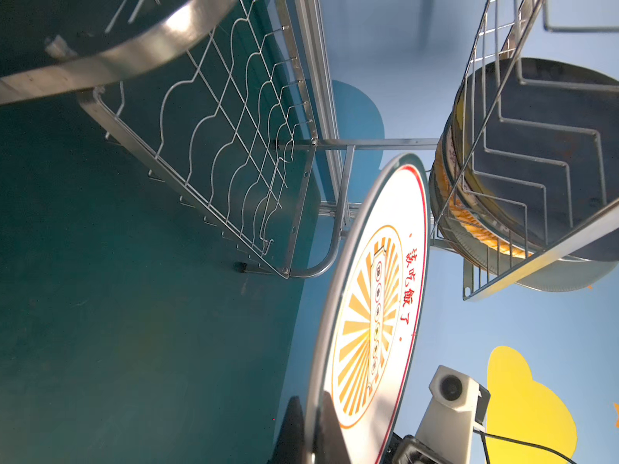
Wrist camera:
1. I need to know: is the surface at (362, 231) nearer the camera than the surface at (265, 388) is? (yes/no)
yes
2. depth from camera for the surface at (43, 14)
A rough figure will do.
172 mm
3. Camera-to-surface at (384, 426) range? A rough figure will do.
178 mm
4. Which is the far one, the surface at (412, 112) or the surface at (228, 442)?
the surface at (412, 112)
